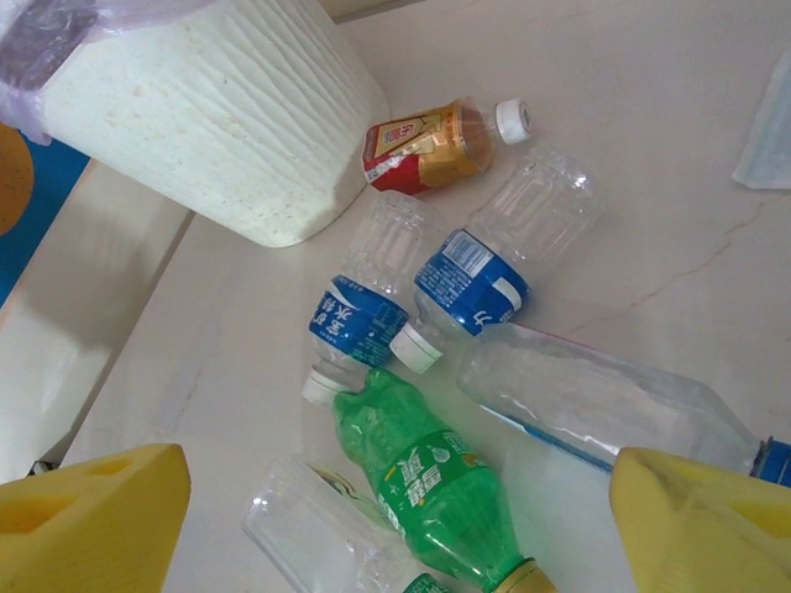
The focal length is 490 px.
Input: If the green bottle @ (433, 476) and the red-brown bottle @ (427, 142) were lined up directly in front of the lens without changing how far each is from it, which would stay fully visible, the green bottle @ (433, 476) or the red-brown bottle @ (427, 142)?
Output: The green bottle
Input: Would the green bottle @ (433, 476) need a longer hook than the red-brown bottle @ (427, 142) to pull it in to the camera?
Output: No
